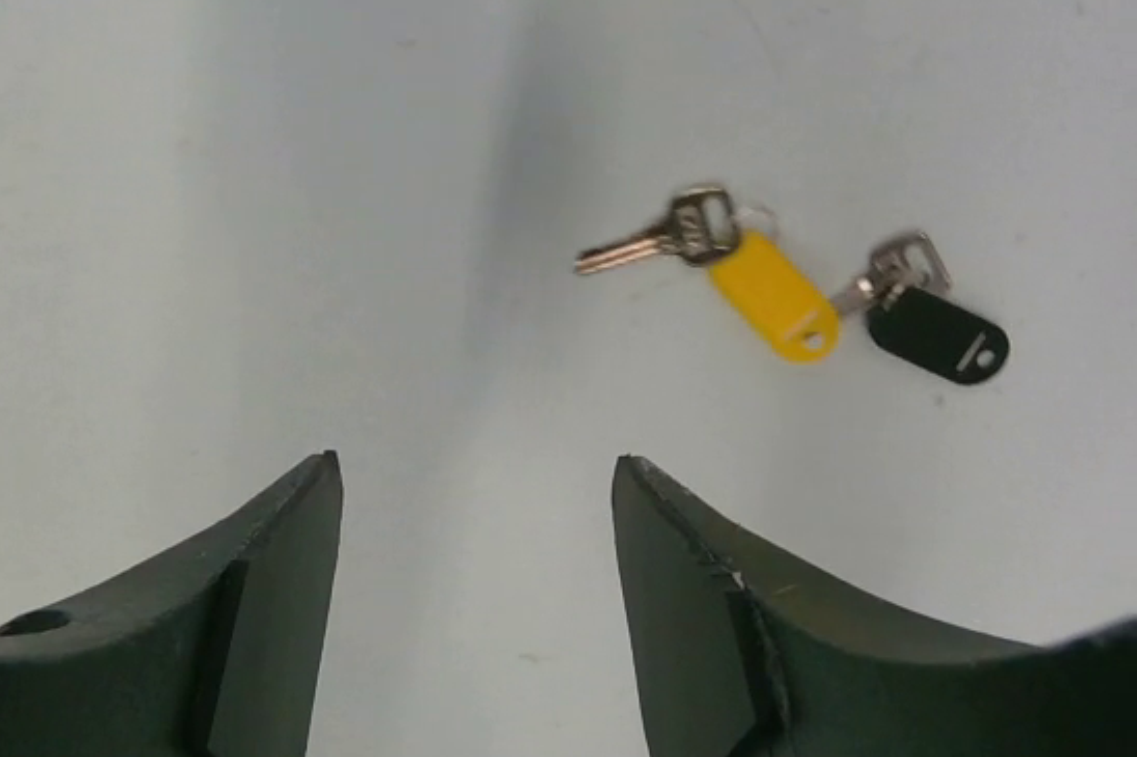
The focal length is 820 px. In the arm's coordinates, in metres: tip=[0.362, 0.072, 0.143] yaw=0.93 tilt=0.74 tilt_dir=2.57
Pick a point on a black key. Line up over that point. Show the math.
Black key: at (932, 332)
Spot straight below the gripper: (505, 368)
Error right in the image: about 0.140 m
Error up in the image: about 0.013 m
Image right, in the arm's axes = (cos(yaw), sin(yaw)) = (cos(0.93), sin(0.93)) = (0.598, 0.802)
Image up, in the arm's axes = (-sin(yaw), cos(yaw)) = (-0.802, 0.598)
Move = error right * image right + error up * image up = 0.140 * (0.598, 0.802) + 0.013 * (-0.802, 0.598) = (0.073, 0.120) m
Target = tip + move = (0.362, 0.072) + (0.073, 0.120) = (0.435, 0.192) m
Distance to move = sqrt(0.073^2 + 0.120^2) = 0.140 m
Lined up already (within 0.02 m)? 0.140 >= 0.02, so no
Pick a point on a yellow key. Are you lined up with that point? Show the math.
Yellow key: at (756, 278)
Spot straight below the gripper: (505, 368)
Error right in the image: about 0.082 m
Error up in the image: about 0.030 m
Image right, in the arm's axes = (cos(yaw), sin(yaw)) = (cos(0.93), sin(0.93)) = (0.598, 0.802)
Image up, in the arm's axes = (-sin(yaw), cos(yaw)) = (-0.802, 0.598)
Move = error right * image right + error up * image up = 0.082 * (0.598, 0.802) + 0.030 * (-0.802, 0.598) = (0.025, 0.084) m
Target = tip + move = (0.362, 0.072) + (0.025, 0.084) = (0.387, 0.156) m
Distance to move = sqrt(0.025^2 + 0.084^2) = 0.088 m
Lined up (within 0.02 m)? 0.088 >= 0.02, so no
